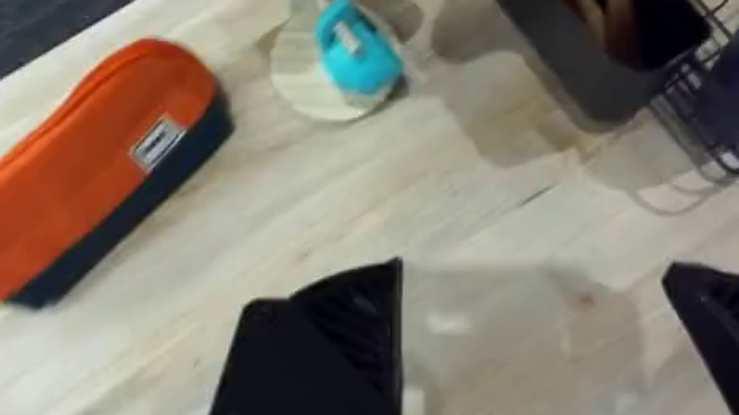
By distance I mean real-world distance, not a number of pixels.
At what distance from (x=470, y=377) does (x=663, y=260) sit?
16.3 cm

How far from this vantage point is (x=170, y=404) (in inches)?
16.41

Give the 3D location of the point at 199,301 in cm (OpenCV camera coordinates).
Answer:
(-12.6, 7.0, 43.4)

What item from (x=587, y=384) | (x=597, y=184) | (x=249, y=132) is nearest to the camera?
(x=587, y=384)

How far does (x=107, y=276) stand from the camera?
44.7 cm

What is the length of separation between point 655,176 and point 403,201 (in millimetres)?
188

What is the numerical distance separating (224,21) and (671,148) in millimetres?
366

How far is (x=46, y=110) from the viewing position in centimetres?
49.0

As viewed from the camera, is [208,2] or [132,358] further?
[208,2]

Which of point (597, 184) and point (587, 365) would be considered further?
point (597, 184)

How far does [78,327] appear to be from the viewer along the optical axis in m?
0.440

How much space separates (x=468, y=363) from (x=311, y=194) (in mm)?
172

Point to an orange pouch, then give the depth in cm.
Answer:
[62,175], 38.2 cm

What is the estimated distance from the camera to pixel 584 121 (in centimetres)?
43.5

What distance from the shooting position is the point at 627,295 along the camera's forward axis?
0.399 m

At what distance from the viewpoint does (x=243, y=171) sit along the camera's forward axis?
0.456 meters

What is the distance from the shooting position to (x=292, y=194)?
44.7cm

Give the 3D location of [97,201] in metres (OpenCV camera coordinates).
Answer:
(-0.185, -0.003, 0.408)
